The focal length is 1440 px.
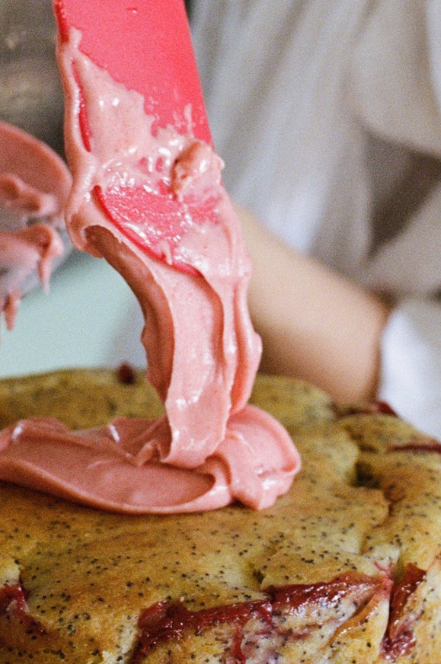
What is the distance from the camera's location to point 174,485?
0.53 m

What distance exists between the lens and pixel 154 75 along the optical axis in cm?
51

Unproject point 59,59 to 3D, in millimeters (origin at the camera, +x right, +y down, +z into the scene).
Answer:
(-55, -93, 485)

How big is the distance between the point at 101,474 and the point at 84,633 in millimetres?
75

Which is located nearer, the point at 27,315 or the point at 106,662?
the point at 106,662

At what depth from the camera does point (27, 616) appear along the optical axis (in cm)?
48

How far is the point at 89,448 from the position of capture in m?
0.54

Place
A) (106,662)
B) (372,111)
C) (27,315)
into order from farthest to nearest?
(27,315) > (372,111) > (106,662)

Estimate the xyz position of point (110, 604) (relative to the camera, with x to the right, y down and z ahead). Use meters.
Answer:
(-0.04, 0.09, 0.48)

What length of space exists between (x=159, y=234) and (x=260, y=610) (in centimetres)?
13

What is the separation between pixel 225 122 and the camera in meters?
0.90

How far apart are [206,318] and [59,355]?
35.9 inches

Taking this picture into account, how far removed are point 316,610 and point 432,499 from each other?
0.09 m

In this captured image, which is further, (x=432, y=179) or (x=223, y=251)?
(x=432, y=179)

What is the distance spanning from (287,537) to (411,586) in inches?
1.8

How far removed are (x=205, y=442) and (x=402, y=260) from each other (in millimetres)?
369

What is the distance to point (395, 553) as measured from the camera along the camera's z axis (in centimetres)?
52

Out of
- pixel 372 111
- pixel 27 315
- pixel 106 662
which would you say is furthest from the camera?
pixel 27 315

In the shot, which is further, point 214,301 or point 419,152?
point 419,152

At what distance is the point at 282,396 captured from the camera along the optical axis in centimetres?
65

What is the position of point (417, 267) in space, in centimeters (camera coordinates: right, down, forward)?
(12, -4, 86)

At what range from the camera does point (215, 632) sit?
47 centimetres

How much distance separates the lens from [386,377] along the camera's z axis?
31.7 inches
